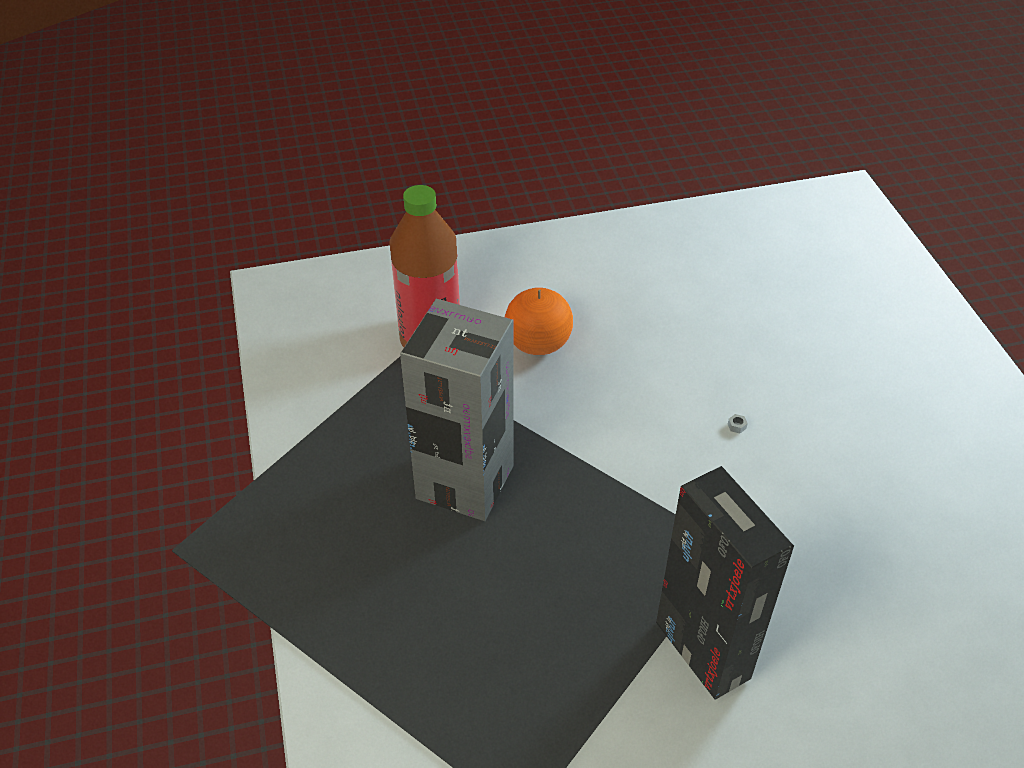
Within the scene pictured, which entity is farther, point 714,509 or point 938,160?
point 938,160

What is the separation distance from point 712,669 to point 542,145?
77.74 inches

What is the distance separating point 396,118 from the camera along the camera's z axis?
108.01 inches

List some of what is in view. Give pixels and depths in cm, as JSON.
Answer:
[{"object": "box", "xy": [460, 407], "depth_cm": 89.3}, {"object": "bottle", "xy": [422, 260], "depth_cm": 104.6}]

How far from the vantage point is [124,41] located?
9.824 feet

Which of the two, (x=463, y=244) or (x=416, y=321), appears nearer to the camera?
(x=416, y=321)

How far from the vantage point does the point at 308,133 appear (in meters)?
2.70

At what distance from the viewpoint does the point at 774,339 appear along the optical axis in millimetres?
1158

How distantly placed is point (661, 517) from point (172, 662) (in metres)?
1.04

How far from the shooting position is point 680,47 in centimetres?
296.9

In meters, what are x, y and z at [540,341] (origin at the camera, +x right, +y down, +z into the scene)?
(0.028, -0.042, 1.103)

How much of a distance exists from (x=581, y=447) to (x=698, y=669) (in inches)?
10.06

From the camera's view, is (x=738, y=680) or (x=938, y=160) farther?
(x=938, y=160)

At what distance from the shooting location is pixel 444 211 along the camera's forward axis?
249.3 centimetres

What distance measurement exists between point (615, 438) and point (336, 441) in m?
0.27

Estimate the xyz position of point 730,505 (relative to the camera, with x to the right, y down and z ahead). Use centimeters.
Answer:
(15.3, 8.5, 77.6)

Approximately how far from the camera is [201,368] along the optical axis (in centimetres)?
216.1

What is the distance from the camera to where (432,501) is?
39.60 inches
